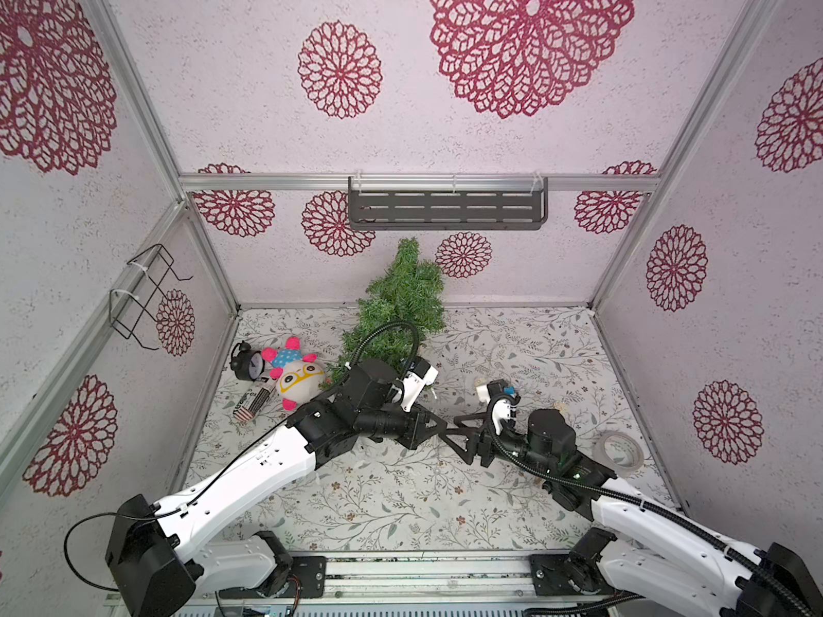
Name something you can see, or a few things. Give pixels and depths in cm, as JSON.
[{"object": "striped flag item", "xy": [248, 405], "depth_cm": 96.6}]
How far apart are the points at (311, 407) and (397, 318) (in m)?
0.433
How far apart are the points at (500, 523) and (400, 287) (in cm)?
56.8
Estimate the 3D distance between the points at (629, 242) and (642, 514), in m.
0.820
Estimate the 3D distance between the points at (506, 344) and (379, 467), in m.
0.523
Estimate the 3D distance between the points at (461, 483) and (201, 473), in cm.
60.6
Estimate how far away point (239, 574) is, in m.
0.573
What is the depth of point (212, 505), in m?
0.431
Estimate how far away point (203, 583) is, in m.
0.501
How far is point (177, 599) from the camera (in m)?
0.437
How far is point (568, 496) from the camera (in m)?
0.596
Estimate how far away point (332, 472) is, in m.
0.893
